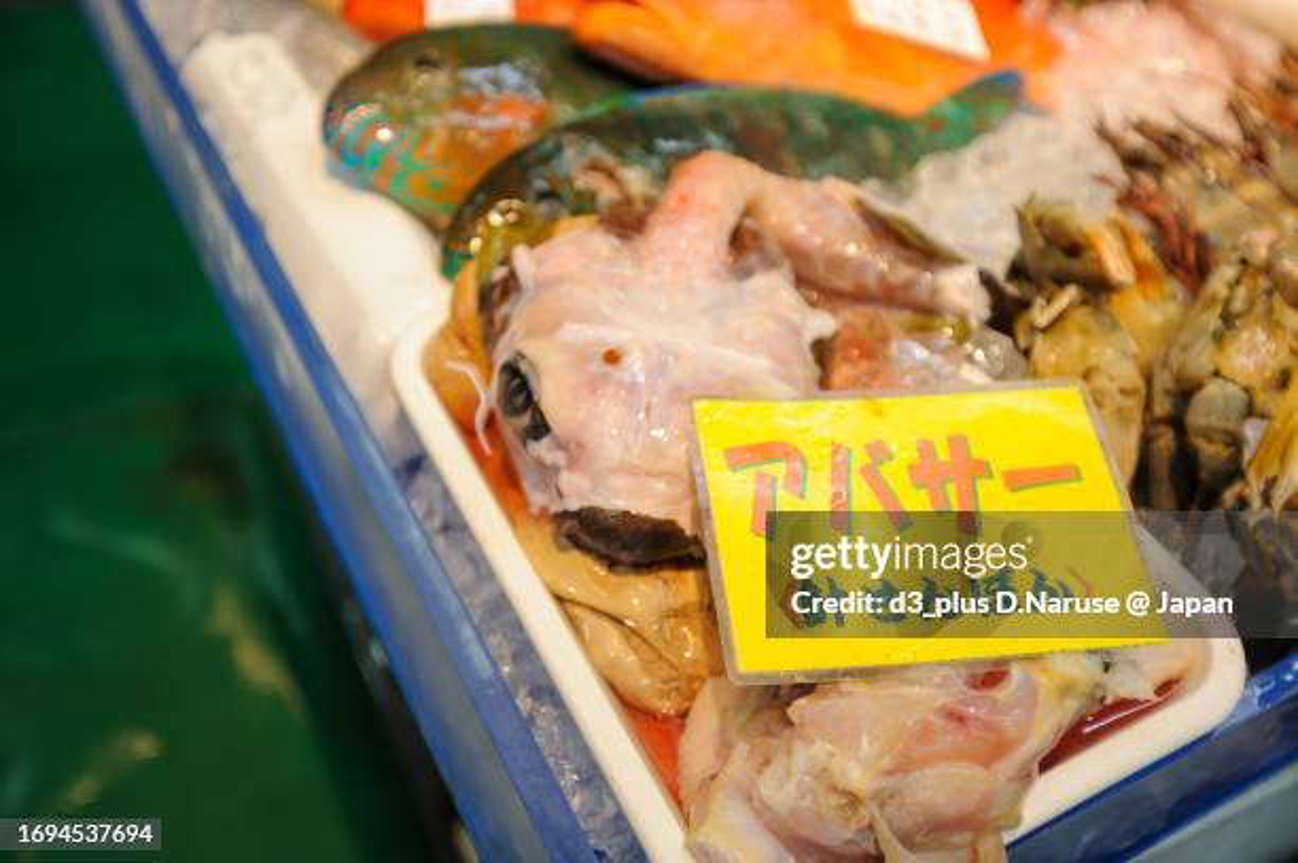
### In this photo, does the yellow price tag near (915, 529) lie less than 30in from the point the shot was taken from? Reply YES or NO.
YES

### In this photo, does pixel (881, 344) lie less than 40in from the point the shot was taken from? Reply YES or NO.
YES

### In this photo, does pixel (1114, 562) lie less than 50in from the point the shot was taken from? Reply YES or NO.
YES

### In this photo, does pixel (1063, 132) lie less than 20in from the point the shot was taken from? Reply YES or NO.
NO

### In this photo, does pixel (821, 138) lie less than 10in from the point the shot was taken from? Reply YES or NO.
NO

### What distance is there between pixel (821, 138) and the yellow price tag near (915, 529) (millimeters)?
Around 286mm.

